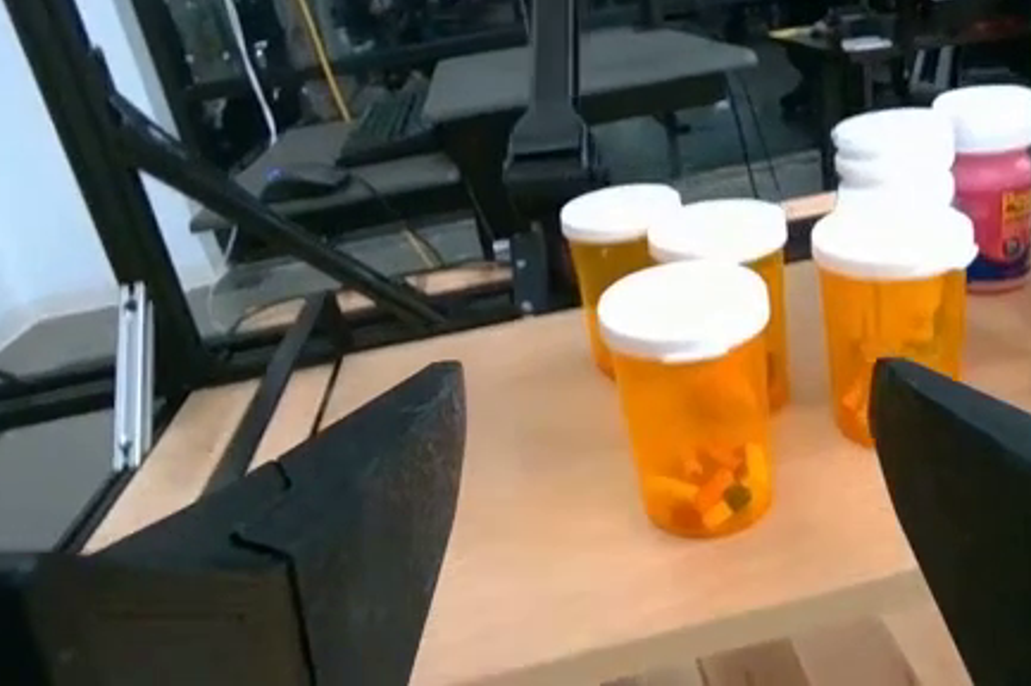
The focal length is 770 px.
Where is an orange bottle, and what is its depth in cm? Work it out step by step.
Pixel: (696, 401)
Edges: (683, 263), (683, 537)
Apparent size = 537 - 263 = 274 px
Physical size ≈ 7.6 cm
Depth = focal length * physical size / apparent size = 770 * 7.6 / 274 = 21.4 cm
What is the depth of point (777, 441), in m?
0.251
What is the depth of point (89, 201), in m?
0.607
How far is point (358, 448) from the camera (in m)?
0.076
